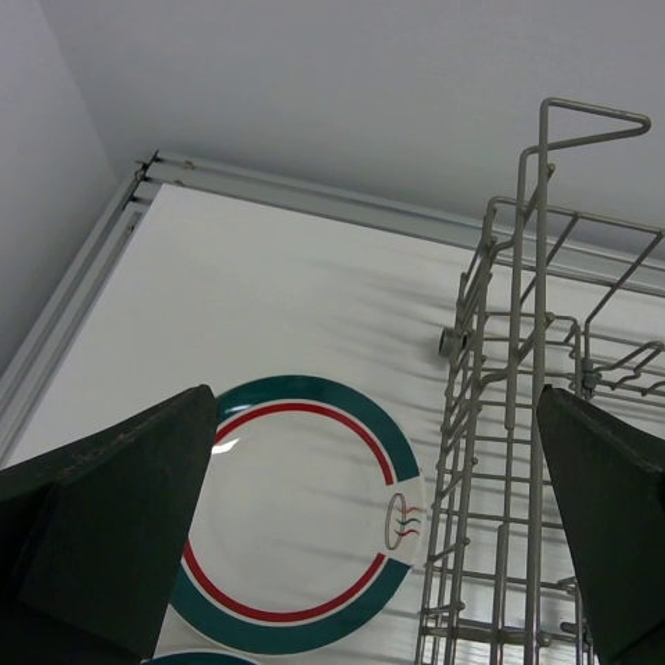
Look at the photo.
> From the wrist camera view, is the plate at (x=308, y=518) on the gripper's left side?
Yes.
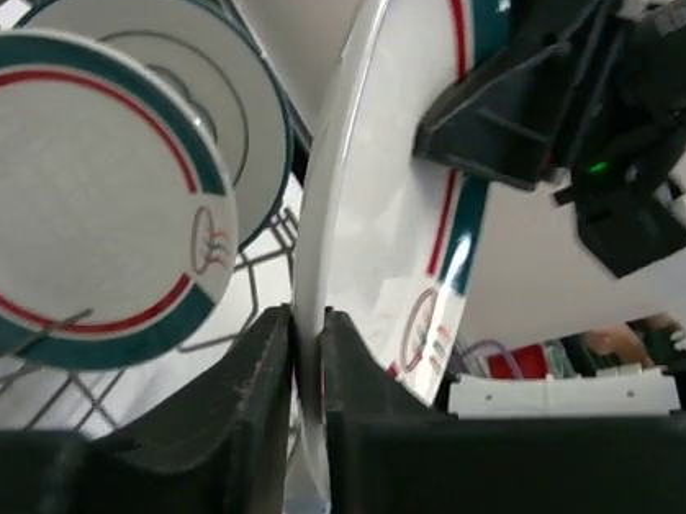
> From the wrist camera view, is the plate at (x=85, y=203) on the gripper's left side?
Yes.
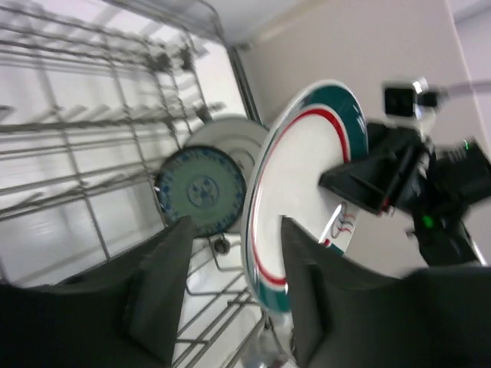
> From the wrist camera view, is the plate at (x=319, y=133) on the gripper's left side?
No.
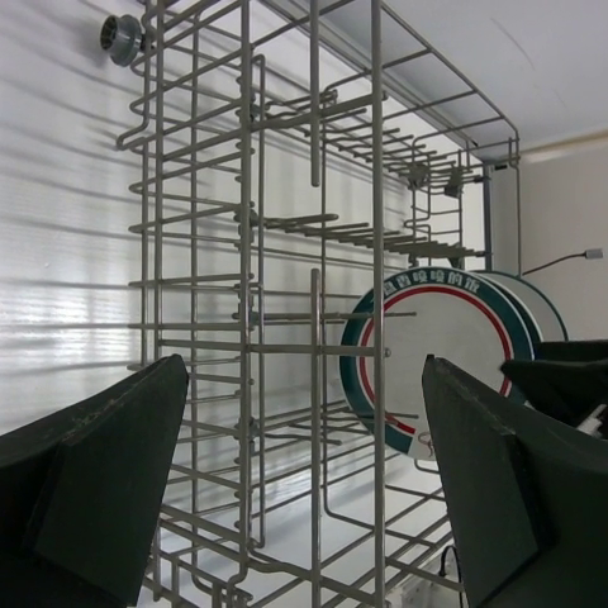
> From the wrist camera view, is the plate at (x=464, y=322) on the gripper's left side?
No.
